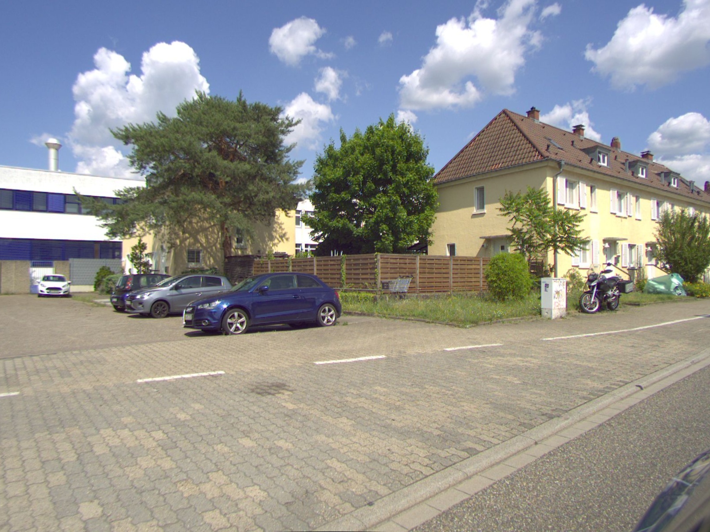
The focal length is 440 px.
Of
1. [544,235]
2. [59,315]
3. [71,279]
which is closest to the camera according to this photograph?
[59,315]

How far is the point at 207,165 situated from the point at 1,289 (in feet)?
72.7

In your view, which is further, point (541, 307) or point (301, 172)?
point (301, 172)

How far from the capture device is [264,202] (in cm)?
2168

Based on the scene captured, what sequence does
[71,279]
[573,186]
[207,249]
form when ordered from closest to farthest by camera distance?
[573,186] < [207,249] < [71,279]

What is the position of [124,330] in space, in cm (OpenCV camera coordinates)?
(-566, 152, 1054)

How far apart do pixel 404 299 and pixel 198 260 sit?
15.6 m

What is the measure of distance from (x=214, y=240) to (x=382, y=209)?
10.3 metres

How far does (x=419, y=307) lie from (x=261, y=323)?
17.0 feet

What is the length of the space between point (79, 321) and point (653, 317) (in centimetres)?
1656

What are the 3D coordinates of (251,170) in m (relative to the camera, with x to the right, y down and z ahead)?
(-5.06, -4.51, 21.18)

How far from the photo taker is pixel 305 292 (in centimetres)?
1068

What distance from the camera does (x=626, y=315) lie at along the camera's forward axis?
43.4 feet

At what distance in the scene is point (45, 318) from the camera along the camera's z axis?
13.7m

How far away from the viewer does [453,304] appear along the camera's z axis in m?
13.7

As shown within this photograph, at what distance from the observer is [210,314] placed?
925cm

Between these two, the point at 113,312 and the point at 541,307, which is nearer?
the point at 541,307

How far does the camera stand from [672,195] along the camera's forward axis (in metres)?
30.3

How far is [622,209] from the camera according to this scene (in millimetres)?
26545

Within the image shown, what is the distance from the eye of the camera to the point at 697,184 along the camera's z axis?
35.7 m

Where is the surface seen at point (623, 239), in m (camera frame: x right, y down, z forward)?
(15.14, -1.48, 25.74)

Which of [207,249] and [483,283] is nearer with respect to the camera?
[483,283]

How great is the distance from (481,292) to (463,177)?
351 inches
